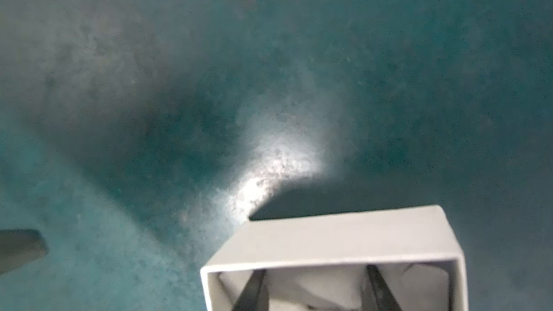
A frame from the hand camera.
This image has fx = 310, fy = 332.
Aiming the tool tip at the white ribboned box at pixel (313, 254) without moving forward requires 0.00 metres to the right and 0.01 metres up.
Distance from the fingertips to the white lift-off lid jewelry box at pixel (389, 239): 0.03 metres.
